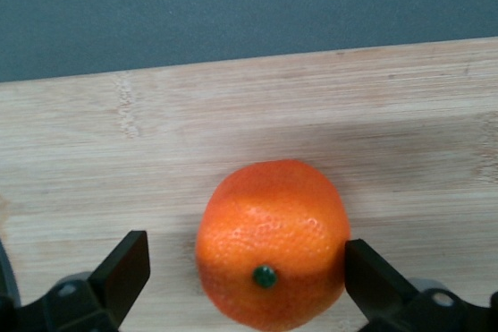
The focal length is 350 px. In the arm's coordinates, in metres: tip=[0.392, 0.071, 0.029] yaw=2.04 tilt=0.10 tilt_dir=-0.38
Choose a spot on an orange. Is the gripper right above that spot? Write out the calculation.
Orange: at (272, 241)
Going straight down, the gripper lands at: (250, 252)
Error right in the image: about 0.014 m
Error up in the image: about 0.023 m
Image right, in the arm's axes = (cos(yaw), sin(yaw)) = (cos(2.04), sin(2.04)) = (-0.452, 0.892)
Image up, in the arm's axes = (-sin(yaw), cos(yaw)) = (-0.892, -0.452)
Move = error right * image right + error up * image up = 0.014 * (-0.452, 0.892) + 0.023 * (-0.892, -0.452) = (-0.027, 0.002) m
Goal = tip + move = (0.392, 0.071) + (-0.027, 0.002) = (0.365, 0.073) m
Length of the move = sqrt((-0.027)^2 + 0.002^2) = 0.027 m
Lined up (within 0.02 m)? 0.027 >= 0.02, so no
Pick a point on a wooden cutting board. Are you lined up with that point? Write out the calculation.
Wooden cutting board: at (341, 117)
Going straight down, the gripper lands at: (250, 252)
Error right in the image: about 0.045 m
Error up in the image: about 0.061 m
Image right, in the arm's axes = (cos(yaw), sin(yaw)) = (cos(2.04), sin(2.04)) = (-0.452, 0.892)
Image up, in the arm's axes = (-sin(yaw), cos(yaw)) = (-0.892, -0.452)
Move = error right * image right + error up * image up = 0.045 * (-0.452, 0.892) + 0.061 * (-0.892, -0.452) = (-0.075, 0.013) m
Goal = tip + move = (0.392, 0.071) + (-0.075, 0.013) = (0.317, 0.084) m
Length of the move = sqrt((-0.075)^2 + 0.013^2) = 0.076 m
Lined up (within 0.02 m)? 0.076 >= 0.02, so no
